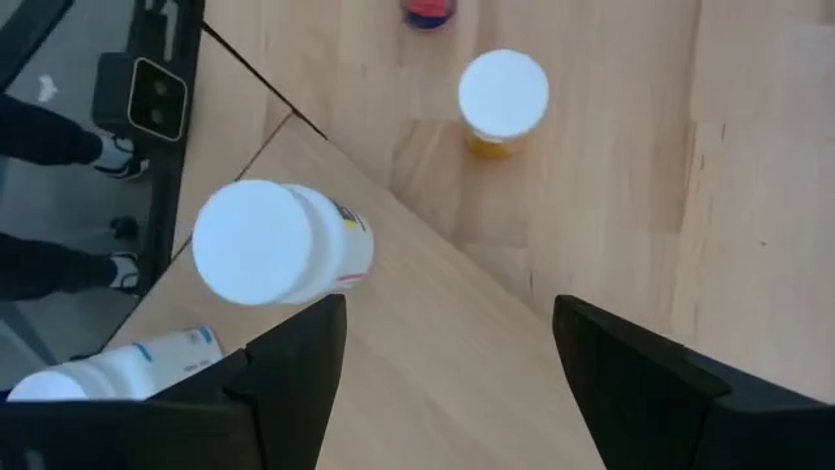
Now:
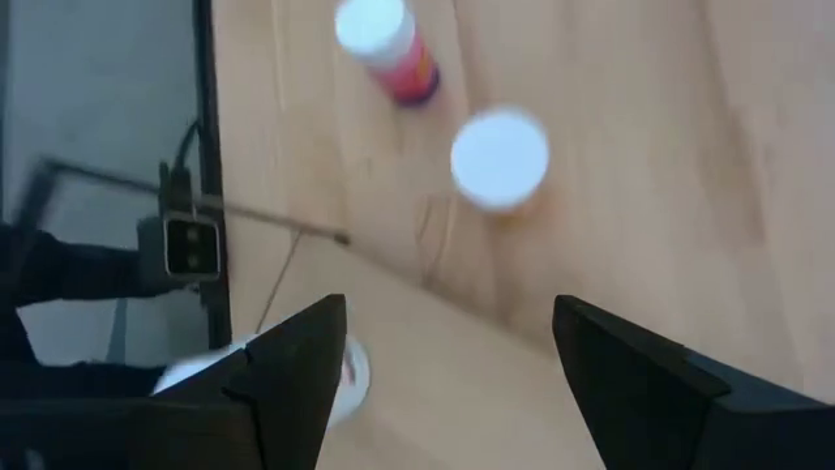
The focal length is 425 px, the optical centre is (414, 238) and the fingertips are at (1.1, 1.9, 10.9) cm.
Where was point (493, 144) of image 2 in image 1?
[503, 80]
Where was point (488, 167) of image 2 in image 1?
[493, 100]
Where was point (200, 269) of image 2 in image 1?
[162, 127]
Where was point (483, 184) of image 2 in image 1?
[483, 116]
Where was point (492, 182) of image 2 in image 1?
[492, 115]
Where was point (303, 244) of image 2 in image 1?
[290, 122]
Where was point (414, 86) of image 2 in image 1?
[432, 5]
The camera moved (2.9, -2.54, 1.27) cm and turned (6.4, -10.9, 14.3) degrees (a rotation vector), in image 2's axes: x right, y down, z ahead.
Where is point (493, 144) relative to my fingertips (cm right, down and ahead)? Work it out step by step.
Match in image 1: (503, 80)
Lens distortion: small
Corrected for the turn = (503, 80) rotated by (-6.4, 10.9, -14.3) degrees = (548, 98)
Disparity in x = 548 − 493 = 55 px
Pixels from centre = 548 − 414 = 134 px
Depth = (focal length × move right − pixels from centre × move ahead) ÷ disparity = (425 × 2.9 − 134 × 1.27) ÷ 55 = (1232.5 − 170.18) ÷ 55 = 1062.32 ÷ 55 = 19.3 cm
Right of the camera = (x − centre x) × depth ÷ focal length = (493 − 414) × 19.3 ÷ 425 = 3.6 cm
Down from the camera = (y − centre y) × depth ÷ focal length = (144 − 238) × 19.3 ÷ 425 = -4.3 cm
From the fingertips = (right, down, depth) − fingertips = (3.6, -4.3, 19.3) − (1.1, 1.9, 10.9) = (2.5, -6.2, 8.4) cm
Between the fingers? no
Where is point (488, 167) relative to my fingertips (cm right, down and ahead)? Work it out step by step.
Match in image 1: (493, 100)
Lens distortion: small
Corrected for the turn = (493, 100) rotated by (-6.4, 10.9, -14.3) degrees = (544, 120)
Disparity in x = 544 − 488 = 56 px
Pixels from centre = 544 − 414 = 130 px
Depth = (focal length × move right − pixels from centre × move ahead) ÷ disparity = (425 × 2.9 − 130 × 1.27) ÷ 56 = (1232.5 − 165.1) ÷ 56 = 1067.4 ÷ 56 = 19.1 cm
Right of the camera = (x − centre x) × depth ÷ focal length = (488 − 414) × 19.1 ÷ 425 = 3.3 cm
Down from the camera = (y − centre y) × depth ÷ focal length = (167 − 238) × 19.1 ÷ 425 = -3.2 cm
From the fingertips = (right, down, depth) − fingertips = (3.3, -3.2, 19.1) − (1.1, 1.9, 10.9) = (2.2, -5.1, 8.2) cm
Between the fingers? no
